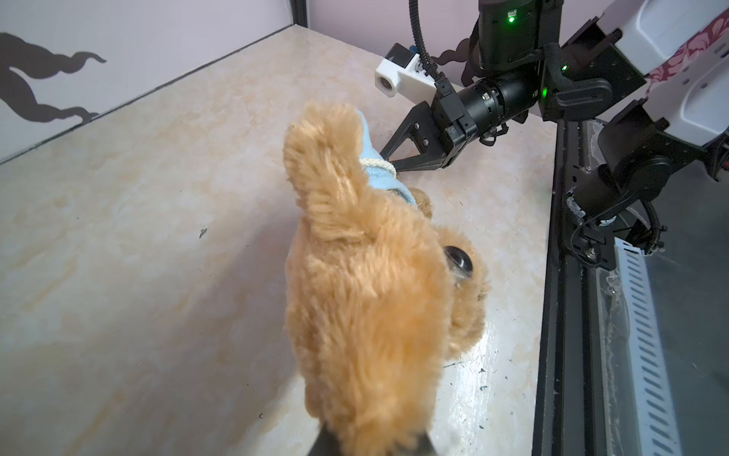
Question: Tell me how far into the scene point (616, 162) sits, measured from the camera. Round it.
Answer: 31 centimetres

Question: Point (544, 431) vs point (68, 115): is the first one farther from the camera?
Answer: No

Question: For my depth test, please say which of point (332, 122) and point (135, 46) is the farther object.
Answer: Point (135, 46)

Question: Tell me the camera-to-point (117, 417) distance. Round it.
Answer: 21 centimetres

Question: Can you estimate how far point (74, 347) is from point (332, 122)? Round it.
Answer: 34 centimetres

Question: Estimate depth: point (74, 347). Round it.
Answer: 24 centimetres

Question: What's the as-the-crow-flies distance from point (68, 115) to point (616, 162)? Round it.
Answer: 80 centimetres

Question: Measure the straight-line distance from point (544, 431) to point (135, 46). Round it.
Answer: 78 centimetres

